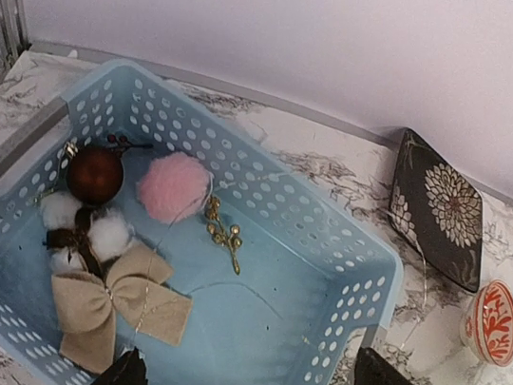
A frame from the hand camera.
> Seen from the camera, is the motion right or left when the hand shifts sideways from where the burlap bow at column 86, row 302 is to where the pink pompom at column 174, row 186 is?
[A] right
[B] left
A
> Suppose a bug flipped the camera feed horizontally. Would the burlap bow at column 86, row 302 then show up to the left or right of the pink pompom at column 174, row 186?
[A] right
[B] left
A
